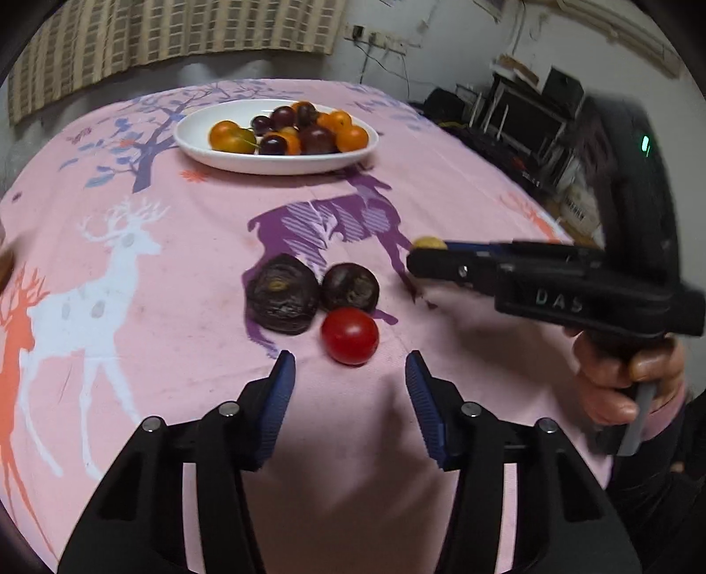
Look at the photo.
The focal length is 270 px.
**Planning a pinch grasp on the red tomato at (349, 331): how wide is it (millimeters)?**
30 mm

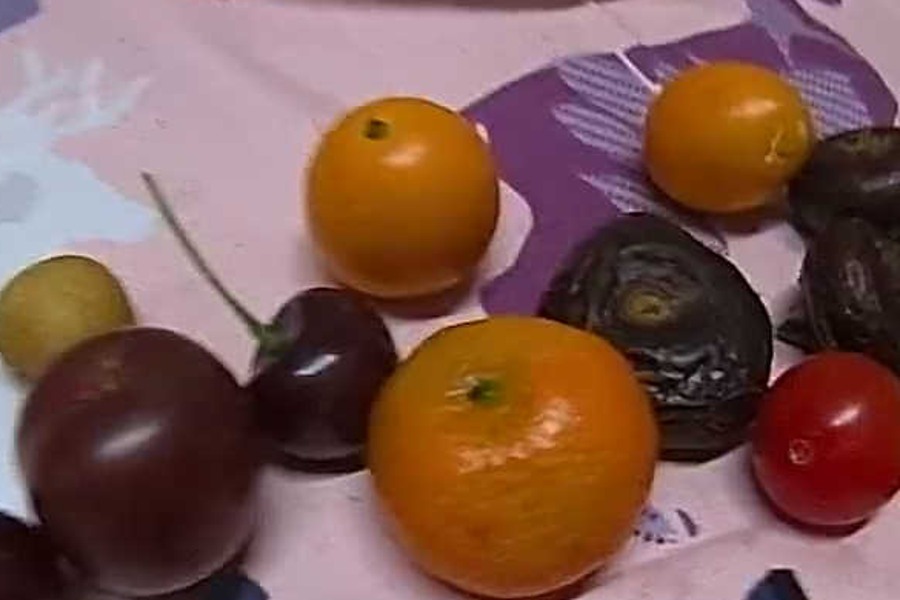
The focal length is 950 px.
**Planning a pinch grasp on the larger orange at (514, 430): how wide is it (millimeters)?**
42 mm

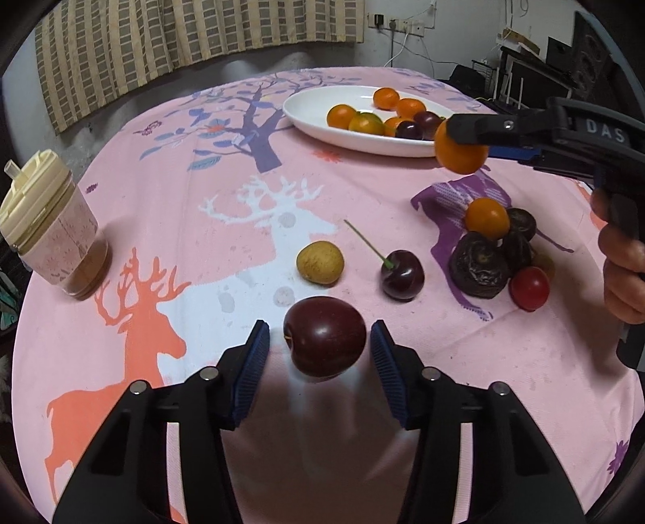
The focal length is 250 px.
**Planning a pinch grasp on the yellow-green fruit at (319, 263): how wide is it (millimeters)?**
27 mm

